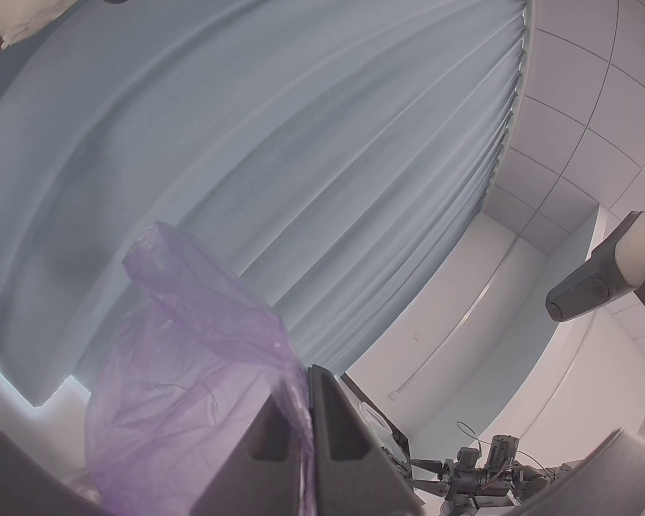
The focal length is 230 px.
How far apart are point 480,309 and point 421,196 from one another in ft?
6.507

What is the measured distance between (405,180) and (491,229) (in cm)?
247.6

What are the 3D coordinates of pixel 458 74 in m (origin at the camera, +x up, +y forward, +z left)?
(0.612, 0.578, -0.474)

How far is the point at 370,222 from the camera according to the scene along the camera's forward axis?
746 millimetres

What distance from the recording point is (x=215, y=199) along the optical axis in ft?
1.201

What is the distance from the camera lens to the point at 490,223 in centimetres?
246.6

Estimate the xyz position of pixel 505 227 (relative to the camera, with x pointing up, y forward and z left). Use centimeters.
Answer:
(36.4, 240.8, -228.2)

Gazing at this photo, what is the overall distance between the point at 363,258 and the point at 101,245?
77.6 cm

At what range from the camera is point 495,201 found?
2284 millimetres

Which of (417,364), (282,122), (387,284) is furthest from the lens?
(417,364)

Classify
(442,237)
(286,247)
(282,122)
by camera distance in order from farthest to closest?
(442,237) > (286,247) > (282,122)

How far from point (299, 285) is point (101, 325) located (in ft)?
1.732

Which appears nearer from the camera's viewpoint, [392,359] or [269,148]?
[269,148]

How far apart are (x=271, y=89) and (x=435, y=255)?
1896 millimetres

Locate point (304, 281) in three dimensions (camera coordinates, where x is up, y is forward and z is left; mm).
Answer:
(-72, 708, 57)

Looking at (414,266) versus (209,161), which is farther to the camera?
(414,266)

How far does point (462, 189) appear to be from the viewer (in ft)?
4.366

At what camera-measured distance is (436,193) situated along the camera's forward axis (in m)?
1.015

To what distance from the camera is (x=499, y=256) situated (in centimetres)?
231.0

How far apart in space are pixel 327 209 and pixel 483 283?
8.174 ft

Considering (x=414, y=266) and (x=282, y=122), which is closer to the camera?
(x=282, y=122)

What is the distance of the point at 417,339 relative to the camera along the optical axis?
225.0 centimetres

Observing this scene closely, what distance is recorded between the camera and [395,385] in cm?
214.3
